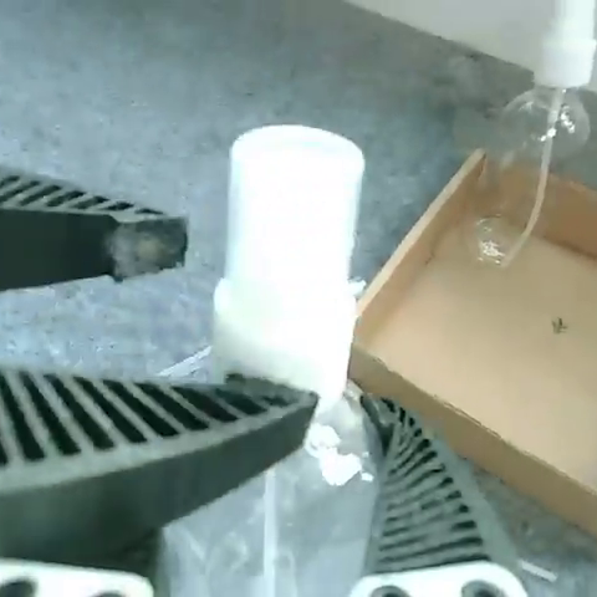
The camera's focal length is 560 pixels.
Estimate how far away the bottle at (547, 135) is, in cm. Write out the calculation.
Actual size: about 3.9 cm
Edge pixels: (501, 113), (578, 150)
Size in the image = sqrt((578 - 501)^2 + (150 - 113)^2) = 85 px
Distance from the camera = focal length * actual size / size in the image = 560 * 3.9 / 85 = 25.7 cm
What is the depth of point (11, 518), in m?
0.063
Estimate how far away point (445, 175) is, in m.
0.362
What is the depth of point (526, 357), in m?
0.284
